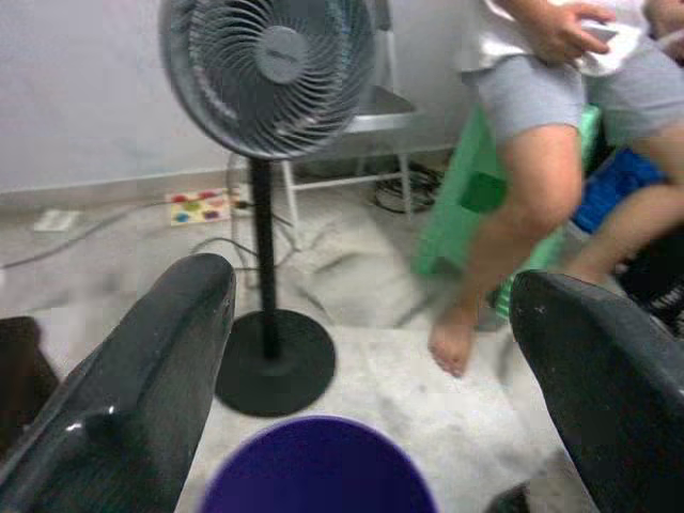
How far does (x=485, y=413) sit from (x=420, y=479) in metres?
0.471

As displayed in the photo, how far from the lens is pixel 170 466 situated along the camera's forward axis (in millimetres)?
69

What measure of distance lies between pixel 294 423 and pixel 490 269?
0.537 metres

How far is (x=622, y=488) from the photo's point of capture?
0.067 metres

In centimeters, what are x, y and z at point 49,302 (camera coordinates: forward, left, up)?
(105.2, 72.5, -10.5)

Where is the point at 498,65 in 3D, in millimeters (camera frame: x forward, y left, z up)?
(841, -294, 378)

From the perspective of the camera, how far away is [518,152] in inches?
30.67

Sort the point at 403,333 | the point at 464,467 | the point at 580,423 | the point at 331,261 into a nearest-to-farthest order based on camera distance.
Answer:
the point at 580,423
the point at 464,467
the point at 403,333
the point at 331,261

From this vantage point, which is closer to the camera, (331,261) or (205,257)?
(205,257)

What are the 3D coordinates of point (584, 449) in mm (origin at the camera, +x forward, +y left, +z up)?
(76, -41, -33)

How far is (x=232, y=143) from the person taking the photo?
53.2 centimetres

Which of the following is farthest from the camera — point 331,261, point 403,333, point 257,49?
point 331,261

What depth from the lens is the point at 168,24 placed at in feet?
1.484

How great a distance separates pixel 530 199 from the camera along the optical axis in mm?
754

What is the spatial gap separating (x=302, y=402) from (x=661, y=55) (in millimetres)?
1033

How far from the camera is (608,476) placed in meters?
0.069

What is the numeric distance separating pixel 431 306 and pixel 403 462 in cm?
68.0

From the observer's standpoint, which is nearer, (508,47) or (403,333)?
(508,47)

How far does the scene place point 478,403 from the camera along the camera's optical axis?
3.041ft

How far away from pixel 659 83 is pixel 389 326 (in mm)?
777

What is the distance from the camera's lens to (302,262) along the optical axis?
126.7 cm

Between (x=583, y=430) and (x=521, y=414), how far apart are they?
946 mm

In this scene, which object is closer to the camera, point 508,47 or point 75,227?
point 508,47
